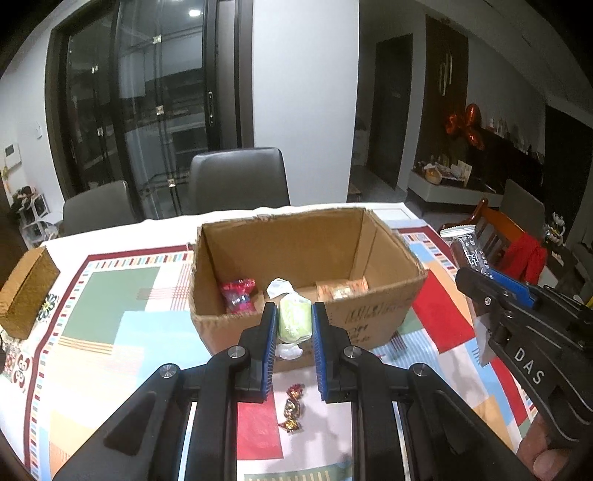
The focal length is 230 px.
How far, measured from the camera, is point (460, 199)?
197.0 centimetres

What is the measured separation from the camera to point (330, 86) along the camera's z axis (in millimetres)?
1002

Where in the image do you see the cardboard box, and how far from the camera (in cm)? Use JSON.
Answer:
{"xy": [307, 273], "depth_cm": 36.1}

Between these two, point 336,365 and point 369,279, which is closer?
point 336,365

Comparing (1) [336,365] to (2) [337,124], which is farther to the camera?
(2) [337,124]

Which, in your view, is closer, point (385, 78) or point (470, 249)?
point (470, 249)

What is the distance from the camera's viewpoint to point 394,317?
9.21 inches

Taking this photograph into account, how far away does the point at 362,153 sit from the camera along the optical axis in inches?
125.52

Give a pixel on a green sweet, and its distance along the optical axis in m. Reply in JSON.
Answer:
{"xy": [294, 320], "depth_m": 0.112}

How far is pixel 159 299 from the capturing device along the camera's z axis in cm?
35.6

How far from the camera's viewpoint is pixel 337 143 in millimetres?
1223

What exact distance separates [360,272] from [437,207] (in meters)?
2.315

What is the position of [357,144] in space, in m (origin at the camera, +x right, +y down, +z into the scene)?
(0.963, -1.628, 3.099)

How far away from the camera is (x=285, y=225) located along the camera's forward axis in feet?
0.967

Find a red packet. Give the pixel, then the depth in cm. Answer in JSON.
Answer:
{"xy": [237, 294], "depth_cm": 31.7}

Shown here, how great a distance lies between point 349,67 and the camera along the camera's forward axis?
0.932 metres

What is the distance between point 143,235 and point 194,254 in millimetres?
427

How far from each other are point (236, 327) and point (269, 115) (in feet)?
3.954

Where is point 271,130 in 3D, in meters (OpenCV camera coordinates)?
(-0.122, -0.668, 1.127)

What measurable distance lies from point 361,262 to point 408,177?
2.364 metres
